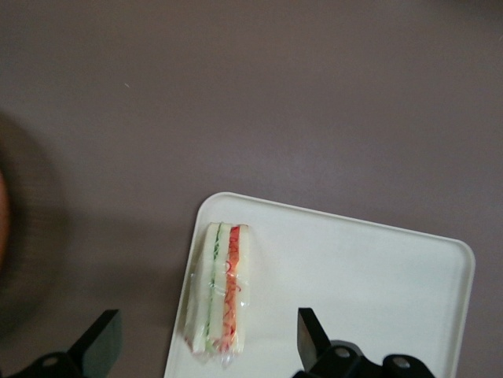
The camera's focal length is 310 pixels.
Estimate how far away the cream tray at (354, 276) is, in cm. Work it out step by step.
True span: about 38.7 cm
Opposite edges: (183, 282), (461, 338)
Apparent span = sqrt((461 - 183)^2 + (338 - 282)^2) = 284 px
Distance = focal length * true span / apparent span = 310 * 38.7 / 284 = 42.2 cm
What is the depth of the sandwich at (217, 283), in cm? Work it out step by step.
True span: about 14.9 cm
Opposite edges: (213, 356), (221, 222)
Apparent span = sqrt((221 - 213)^2 + (356 - 222)^2) = 134 px
Distance = focal length * true span / apparent span = 310 * 14.9 / 134 = 34.5 cm
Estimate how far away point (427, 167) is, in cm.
41.9
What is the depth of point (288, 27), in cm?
39.4
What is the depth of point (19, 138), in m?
0.345
